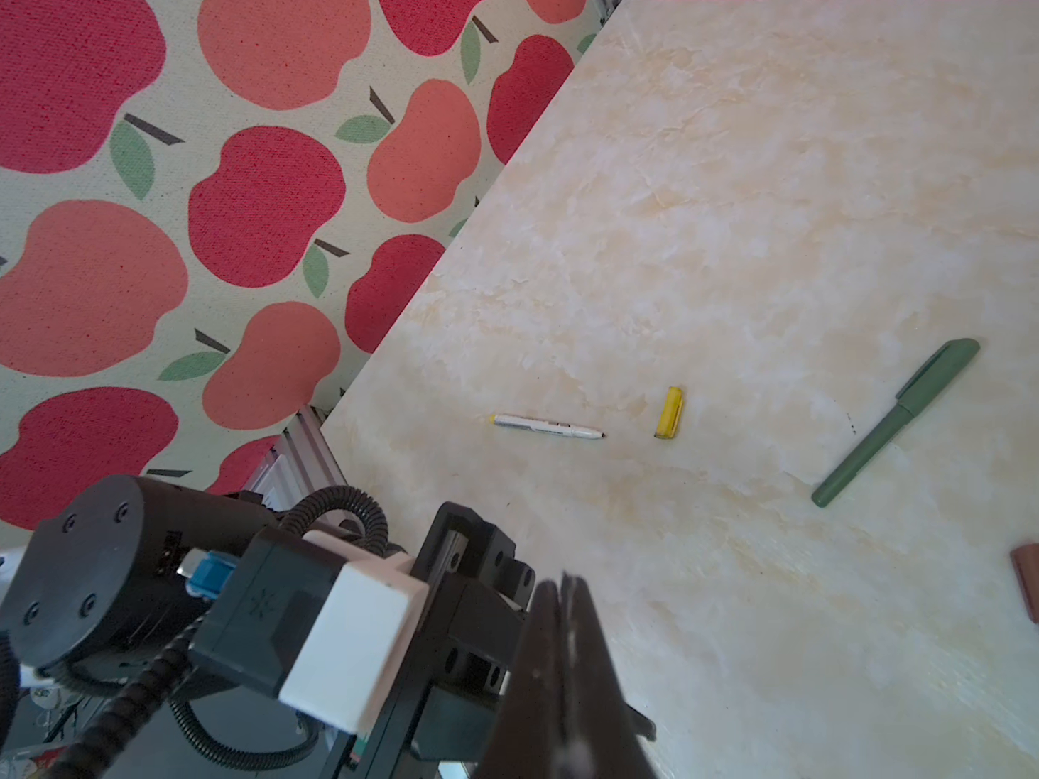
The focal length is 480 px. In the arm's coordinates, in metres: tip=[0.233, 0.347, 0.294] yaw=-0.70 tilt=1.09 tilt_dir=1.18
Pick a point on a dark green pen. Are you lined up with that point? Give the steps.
Dark green pen: pixel (956, 354)
Where the gripper would land, going straight down: (777, 636)
Error right in the picture ~ 0.142 m
Error up in the picture ~ 0.147 m
Picture right, in the arm's axes = (cos(yaw), sin(yaw)) = (cos(-0.70), sin(-0.70)) = (0.765, -0.644)
Picture up, in the arm's axes = (-sin(yaw), cos(yaw)) = (0.644, 0.765)
Move = error right * picture right + error up * picture up = 0.142 * (0.765, -0.644) + 0.147 * (0.644, 0.765) = (0.203, 0.021) m
Target = tip + move = (0.233, 0.347) + (0.203, 0.021) = (0.436, 0.368) m
Length of the move = sqrt(0.203**2 + 0.021**2) = 0.204 m
Lined up (within 0.02 m)? 0.204 >= 0.02, so no
